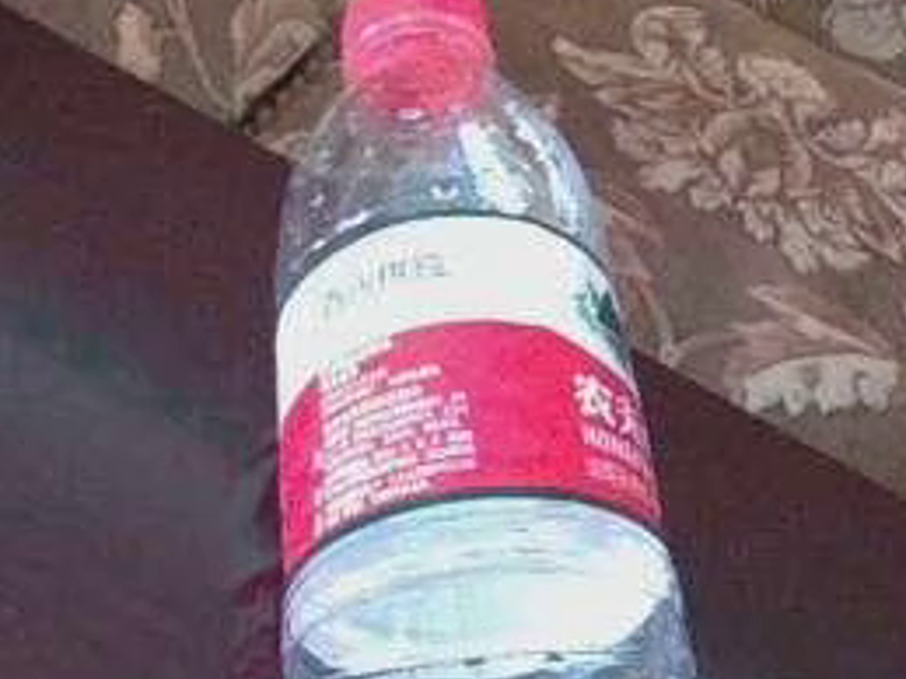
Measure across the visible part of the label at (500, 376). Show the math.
Physical size ≈ 5.9 cm
Edges: (279, 405), (626, 361)
Apparent size = √((626 - 279)² + (405 - 361)²) = 350 px
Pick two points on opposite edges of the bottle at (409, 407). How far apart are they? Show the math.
Physical size ≈ 5.9 cm
Edges: (281, 410), (638, 404)
Apparent size = √((638 - 281)² + (410 - 404)²) = 357 px
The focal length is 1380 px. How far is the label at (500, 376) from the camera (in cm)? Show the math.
Distance = focal length · physical size / apparent size = 1380 · 5.9 / 350 = 23.3 cm
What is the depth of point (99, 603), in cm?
24.4
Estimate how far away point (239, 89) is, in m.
0.84
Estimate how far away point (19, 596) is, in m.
0.24
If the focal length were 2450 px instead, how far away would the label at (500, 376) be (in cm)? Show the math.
Distance = focal length · physical size / apparent size = 2450 · 5.9 / 350 = 41.3 cm
